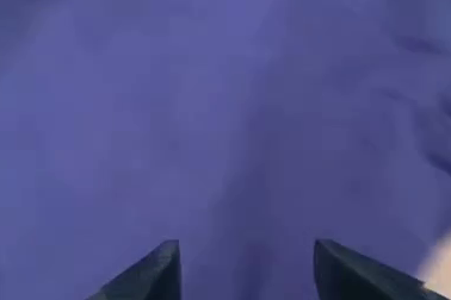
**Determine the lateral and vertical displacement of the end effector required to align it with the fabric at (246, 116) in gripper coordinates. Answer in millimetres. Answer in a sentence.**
It's 5 mm to the right and 30 mm up in the gripper's frame.

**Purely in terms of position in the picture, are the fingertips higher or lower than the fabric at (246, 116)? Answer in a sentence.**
The fingertips are lower in the picture.

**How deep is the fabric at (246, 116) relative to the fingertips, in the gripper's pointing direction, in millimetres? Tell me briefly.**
Still 78 mm.

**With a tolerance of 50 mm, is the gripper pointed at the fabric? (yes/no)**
Yes

